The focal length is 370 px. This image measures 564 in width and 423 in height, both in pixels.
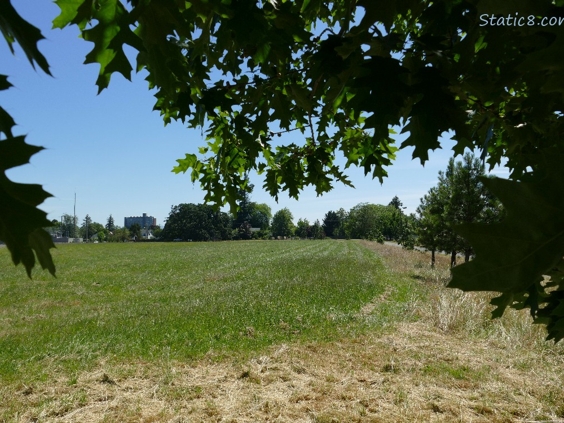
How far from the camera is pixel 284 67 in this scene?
118 inches

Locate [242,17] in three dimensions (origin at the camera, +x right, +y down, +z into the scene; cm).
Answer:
(-19, -95, 179)

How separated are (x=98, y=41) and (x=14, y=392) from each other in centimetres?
589

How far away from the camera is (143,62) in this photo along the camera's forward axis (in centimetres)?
155

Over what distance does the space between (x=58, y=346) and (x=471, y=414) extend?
23.9ft

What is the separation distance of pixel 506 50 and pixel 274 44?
4.35 ft

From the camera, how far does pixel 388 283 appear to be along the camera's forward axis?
16146 millimetres

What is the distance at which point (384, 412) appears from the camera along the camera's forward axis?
4775 mm

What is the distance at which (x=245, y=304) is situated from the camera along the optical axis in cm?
1146

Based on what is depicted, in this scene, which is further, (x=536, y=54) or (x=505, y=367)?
(x=505, y=367)

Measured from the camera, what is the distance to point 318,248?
153 feet

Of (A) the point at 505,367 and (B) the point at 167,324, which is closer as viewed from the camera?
(A) the point at 505,367

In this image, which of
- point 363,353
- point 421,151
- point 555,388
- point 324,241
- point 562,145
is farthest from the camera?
point 324,241

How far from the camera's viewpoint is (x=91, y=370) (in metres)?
5.92

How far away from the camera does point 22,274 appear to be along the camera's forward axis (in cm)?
1887

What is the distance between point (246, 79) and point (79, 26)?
70.6 inches

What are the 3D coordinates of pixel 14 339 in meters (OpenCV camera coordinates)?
(-5.87, 2.81, 7.82)

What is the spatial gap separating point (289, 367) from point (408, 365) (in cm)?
202

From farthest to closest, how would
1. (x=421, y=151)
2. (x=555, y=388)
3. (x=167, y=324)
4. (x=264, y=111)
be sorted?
(x=167, y=324), (x=555, y=388), (x=264, y=111), (x=421, y=151)

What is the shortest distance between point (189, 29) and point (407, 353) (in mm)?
6834

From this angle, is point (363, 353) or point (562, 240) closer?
point (562, 240)

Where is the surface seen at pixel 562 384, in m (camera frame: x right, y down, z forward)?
(4.14, 2.57, 5.59)

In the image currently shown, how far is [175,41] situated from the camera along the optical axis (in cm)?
207
